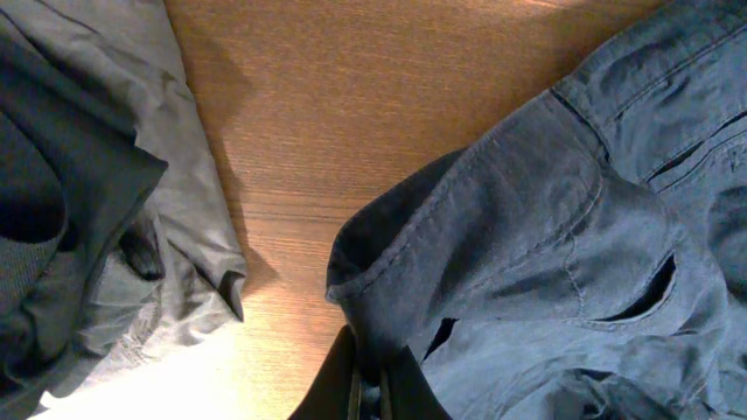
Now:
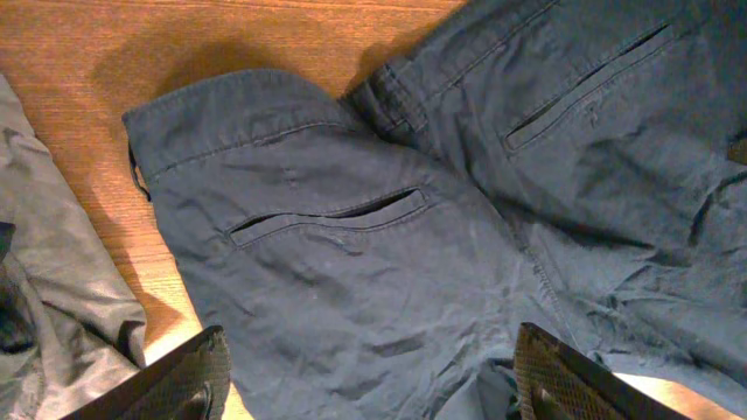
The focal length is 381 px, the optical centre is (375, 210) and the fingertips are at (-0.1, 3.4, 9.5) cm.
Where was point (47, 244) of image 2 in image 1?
[178, 186]
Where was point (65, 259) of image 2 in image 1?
[191, 203]
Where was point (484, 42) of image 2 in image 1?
[647, 76]
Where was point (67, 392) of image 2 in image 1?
[176, 326]
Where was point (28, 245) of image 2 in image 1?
[163, 185]
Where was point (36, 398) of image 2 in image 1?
[149, 325]
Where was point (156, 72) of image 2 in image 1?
[304, 38]
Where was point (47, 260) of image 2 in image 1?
[176, 201]
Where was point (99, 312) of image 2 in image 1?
[210, 257]
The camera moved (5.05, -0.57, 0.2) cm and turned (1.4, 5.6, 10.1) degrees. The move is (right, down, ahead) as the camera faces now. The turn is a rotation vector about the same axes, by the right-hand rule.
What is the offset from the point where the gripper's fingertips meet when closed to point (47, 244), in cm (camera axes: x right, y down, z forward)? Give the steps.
Match in image 1: (178, 186)
Lens distortion: small
With the camera's turn undone = (178, 186) rotated by (-1.4, -5.6, -10.1) degrees = (128, 235)
Disparity in x = 128 − 47 = 81 px
Pixels from centre = 128 − 375 = -247 px
Depth = (focal length × move right − pixels from centre × move ahead) ÷ disparity = (381 × 5.05 − (-247) × 0.2) ÷ 81 = (1924.05 − (-49.4)) ÷ 81 = 1973.45 ÷ 81 = 24.4 cm
Right of the camera ≈ -21.4 cm
Down from the camera ≈ 2.2 cm
Offset = (right, down, depth) − fingertips = (-21.4, 2.2, 24.4) − (-0.1, 3.4, 9.5) = (-21.3, -1.2, 14.9) cm
Between the fingers? no
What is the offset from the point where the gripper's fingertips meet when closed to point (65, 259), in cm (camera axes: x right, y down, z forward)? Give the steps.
Match in image 1: (191, 203)
Lens distortion: small
With the camera's turn undone = (191, 203) rotated by (-1.4, -5.6, -10.1) degrees = (145, 250)
Disparity in x = 145 − 65 = 80 px
Pixels from centre = 145 − 375 = -230 px
Depth = (focal length × move right − pixels from centre × move ahead) ÷ disparity = (381 × 5.05 − (-230) × 0.2) ÷ 80 = (1924.05 − (-46)) ÷ 80 = 1970.05 ÷ 80 = 24.6 cm
Right of the camera ≈ -20.3 cm
Down from the camera ≈ 3.2 cm
Offset = (right, down, depth) − fingertips = (-20.3, 3.2, 24.6) − (-0.1, 3.4, 9.5) = (-20.2, -0.2, 15.1) cm
Between the fingers? no
